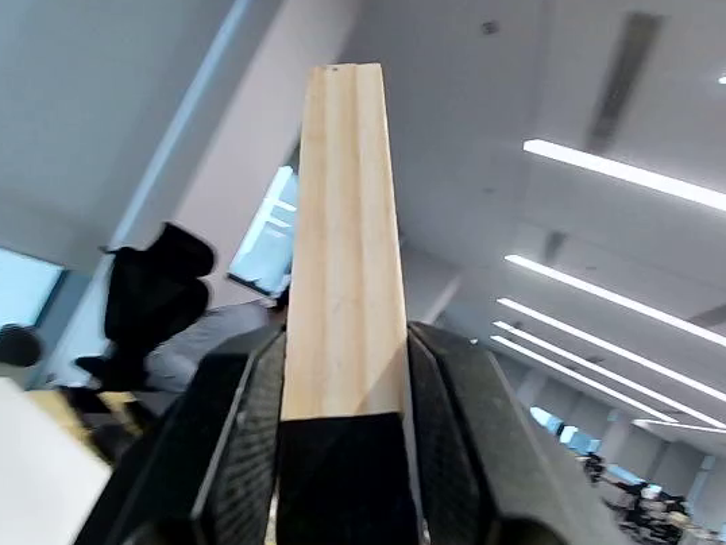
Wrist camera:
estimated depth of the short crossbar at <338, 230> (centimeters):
11.8
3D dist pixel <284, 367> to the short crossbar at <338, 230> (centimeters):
4.5
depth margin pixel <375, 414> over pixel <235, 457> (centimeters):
2.8
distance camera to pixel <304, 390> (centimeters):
8.9
